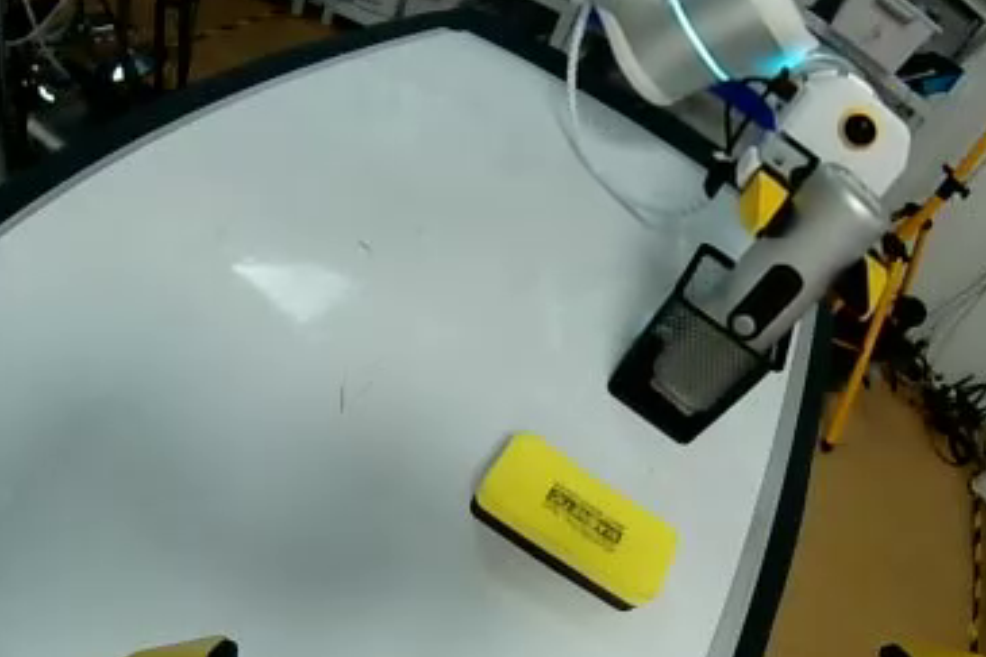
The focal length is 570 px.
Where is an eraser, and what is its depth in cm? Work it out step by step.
Pixel: (574, 517)
Endpoints: (487, 464), (666, 580)
Apparent span = sqrt((666 - 487)^2 + (580 - 464)^2) = 213 px
True span ≈ 11.4 cm
Distance = focal length * true span / apparent span = 570 * 11.4 / 213 = 30.5 cm
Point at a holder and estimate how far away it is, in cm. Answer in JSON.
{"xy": [682, 374], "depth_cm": 35.6}
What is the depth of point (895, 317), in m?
1.864
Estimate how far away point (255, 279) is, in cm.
32.5
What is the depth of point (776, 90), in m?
0.352
